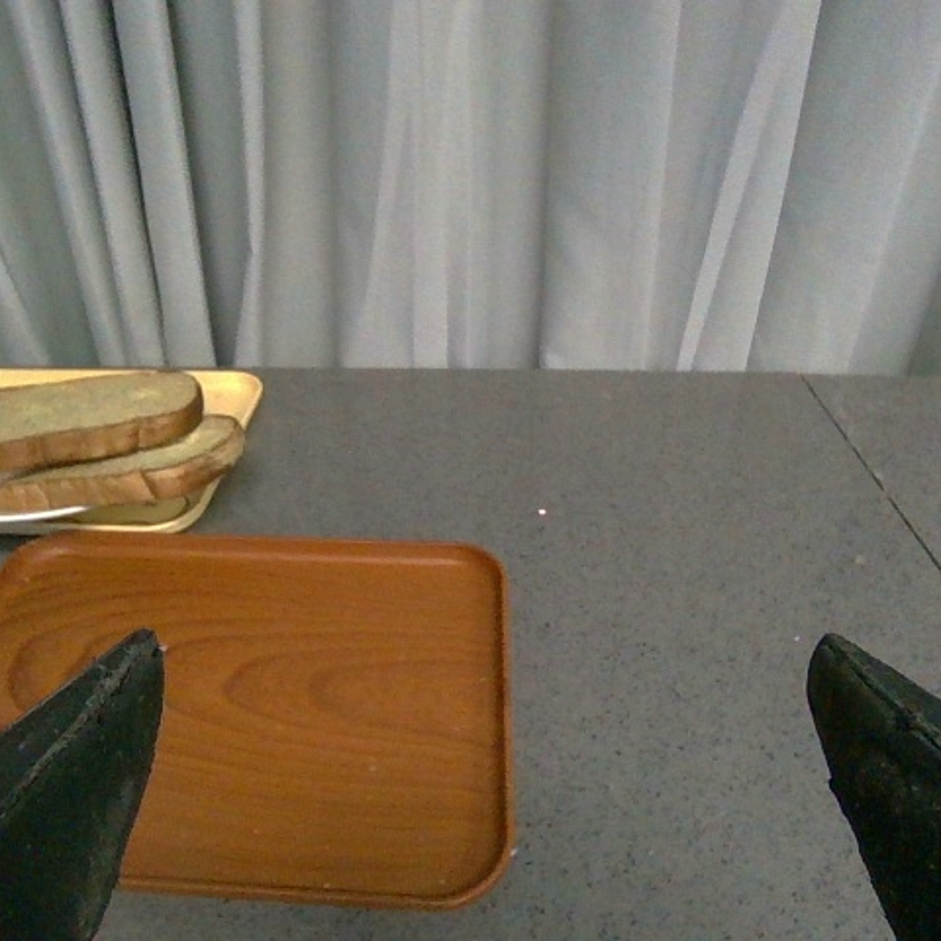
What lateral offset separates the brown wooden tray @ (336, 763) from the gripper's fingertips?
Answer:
Roughly 4.9 centimetres to the left.
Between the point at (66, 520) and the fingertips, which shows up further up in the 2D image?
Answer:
The point at (66, 520) is further up in the 2D image.
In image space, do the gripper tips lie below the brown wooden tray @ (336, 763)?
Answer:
No.
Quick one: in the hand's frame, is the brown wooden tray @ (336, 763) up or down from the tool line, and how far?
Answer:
You'd move 23.2 centimetres down.
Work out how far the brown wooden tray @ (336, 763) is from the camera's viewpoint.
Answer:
36.9 centimetres or so.
